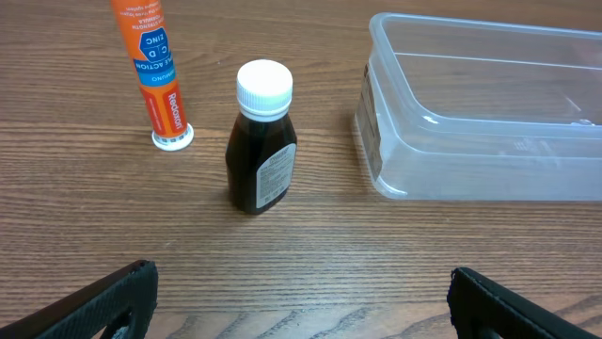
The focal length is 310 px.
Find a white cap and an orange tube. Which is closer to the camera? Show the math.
White cap: at (264, 79), depth ≈ 15.7 cm
Orange tube: at (160, 94), depth ≈ 21.8 cm
Compare the depths: 15.7 < 21.8
Answer: white cap
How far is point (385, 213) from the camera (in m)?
0.249
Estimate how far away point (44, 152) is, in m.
0.243
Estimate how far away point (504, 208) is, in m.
0.268
